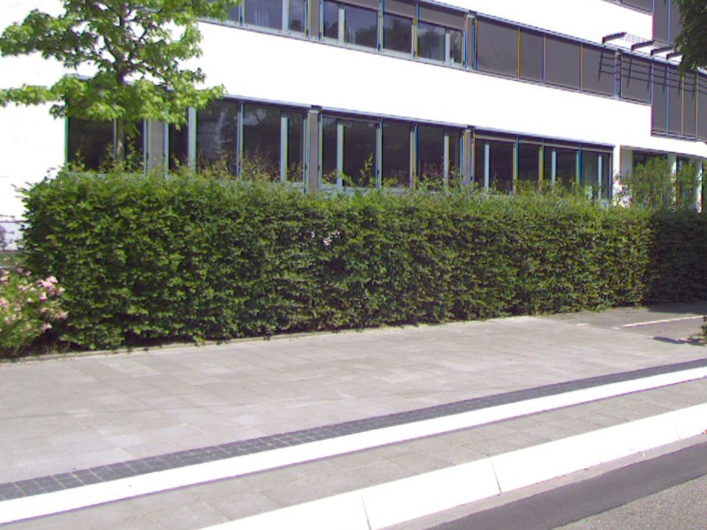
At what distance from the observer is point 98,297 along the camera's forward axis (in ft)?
28.4

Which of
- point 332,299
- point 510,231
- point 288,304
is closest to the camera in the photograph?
point 288,304

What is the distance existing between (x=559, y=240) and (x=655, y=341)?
10.9 ft

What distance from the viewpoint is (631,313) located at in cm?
1279

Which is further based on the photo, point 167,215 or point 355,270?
point 355,270

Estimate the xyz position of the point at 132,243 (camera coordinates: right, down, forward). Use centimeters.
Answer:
(-230, -22, 866)

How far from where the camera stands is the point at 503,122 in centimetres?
2310

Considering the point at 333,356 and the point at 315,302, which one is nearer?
the point at 333,356

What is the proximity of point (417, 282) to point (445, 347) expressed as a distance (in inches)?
85.1

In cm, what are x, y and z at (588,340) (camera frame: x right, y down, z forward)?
(287, 90, 975)

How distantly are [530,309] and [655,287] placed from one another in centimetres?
322

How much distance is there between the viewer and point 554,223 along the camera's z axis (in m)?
12.6

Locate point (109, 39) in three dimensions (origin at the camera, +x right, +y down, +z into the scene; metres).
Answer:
(-3.00, -2.68, 10.18)

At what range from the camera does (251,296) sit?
9.64 m

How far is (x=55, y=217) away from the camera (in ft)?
27.1

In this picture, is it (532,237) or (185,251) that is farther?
(532,237)

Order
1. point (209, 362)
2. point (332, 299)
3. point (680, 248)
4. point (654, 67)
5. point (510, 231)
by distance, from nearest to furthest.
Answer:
point (209, 362) < point (332, 299) < point (510, 231) < point (680, 248) < point (654, 67)

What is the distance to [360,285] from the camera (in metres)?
10.3

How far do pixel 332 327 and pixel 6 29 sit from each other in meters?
5.10

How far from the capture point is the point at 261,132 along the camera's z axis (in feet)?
79.9

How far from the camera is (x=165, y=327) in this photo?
9028 millimetres

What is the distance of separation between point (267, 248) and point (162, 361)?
2.02m

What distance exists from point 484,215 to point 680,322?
329 centimetres
